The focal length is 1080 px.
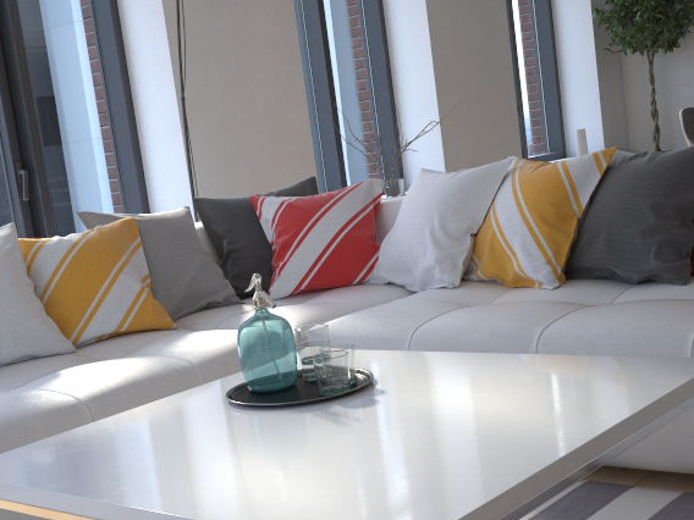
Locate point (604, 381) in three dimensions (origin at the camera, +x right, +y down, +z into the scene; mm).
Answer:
(494, 235, 2122)

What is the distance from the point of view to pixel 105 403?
282 cm

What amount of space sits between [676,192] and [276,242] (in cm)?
151

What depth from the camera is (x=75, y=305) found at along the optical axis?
138 inches

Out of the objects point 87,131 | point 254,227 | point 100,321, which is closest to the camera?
point 100,321

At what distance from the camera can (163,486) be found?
178cm

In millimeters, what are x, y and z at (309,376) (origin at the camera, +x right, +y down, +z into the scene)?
(-85, 265, 2447)

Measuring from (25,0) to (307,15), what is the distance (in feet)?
6.91

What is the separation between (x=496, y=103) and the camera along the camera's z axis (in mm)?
7833

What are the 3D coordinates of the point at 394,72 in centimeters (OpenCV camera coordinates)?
(31, -126, 745)

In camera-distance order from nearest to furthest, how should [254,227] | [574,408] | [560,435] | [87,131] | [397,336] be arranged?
[560,435], [574,408], [397,336], [254,227], [87,131]

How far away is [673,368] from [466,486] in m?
0.74

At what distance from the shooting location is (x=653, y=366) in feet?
7.20

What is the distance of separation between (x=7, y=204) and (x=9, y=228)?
5.76 ft

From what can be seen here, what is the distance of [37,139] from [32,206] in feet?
1.09

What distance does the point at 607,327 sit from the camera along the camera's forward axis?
9.20 feet

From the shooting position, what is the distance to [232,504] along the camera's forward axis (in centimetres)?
164

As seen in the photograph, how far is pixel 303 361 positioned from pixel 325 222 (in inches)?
67.5

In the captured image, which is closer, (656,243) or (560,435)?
(560,435)

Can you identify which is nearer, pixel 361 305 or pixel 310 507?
pixel 310 507

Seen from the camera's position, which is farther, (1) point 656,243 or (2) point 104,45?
(2) point 104,45

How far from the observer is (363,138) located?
741 centimetres

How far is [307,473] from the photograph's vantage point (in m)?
1.76
